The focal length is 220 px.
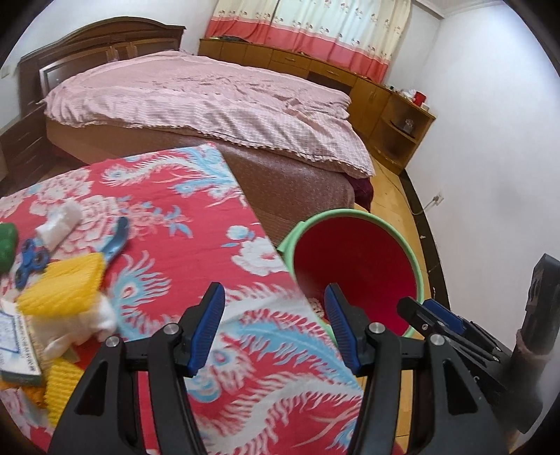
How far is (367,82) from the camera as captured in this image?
1997 millimetres

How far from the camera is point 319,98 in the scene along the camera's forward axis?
111.9cm

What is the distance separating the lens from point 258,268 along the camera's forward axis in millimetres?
226

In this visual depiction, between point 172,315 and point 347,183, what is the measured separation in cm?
60.3

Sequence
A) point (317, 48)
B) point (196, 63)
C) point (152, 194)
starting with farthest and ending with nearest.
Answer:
point (317, 48) > point (196, 63) > point (152, 194)

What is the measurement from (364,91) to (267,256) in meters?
2.75

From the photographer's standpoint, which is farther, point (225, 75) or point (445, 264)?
point (225, 75)

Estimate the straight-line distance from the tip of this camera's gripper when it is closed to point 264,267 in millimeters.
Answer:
100

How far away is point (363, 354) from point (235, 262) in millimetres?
178

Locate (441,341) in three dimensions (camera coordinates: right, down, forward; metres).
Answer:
(0.063, 0.042, 0.057)

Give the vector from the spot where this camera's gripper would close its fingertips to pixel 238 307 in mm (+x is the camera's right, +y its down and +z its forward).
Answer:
(-37, 37, 61)

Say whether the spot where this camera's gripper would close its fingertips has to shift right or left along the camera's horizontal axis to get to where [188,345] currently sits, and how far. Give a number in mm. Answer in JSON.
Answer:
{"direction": "left", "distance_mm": 33}

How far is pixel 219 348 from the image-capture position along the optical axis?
0.16 metres

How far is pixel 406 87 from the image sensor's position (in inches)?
79.16

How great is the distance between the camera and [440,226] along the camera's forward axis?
1176 millimetres

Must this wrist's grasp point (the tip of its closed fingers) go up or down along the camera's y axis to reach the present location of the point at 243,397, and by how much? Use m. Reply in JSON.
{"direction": "down", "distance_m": 0.101}

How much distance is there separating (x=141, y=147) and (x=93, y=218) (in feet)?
1.88

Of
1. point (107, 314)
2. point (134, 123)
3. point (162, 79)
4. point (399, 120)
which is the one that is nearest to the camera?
point (107, 314)

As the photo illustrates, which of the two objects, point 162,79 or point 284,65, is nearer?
point 162,79

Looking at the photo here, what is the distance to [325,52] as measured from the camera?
211.0cm

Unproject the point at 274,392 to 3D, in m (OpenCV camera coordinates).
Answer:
(-0.002, 0.137, 0.145)

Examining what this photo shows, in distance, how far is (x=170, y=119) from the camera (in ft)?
1.97

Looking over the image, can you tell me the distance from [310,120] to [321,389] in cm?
71.7

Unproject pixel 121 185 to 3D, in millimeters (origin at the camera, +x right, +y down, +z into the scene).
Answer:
(-228, -68, 251)

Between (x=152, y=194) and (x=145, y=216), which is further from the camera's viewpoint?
(x=152, y=194)

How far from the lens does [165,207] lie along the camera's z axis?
0.812 ft

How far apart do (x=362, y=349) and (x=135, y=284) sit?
203mm
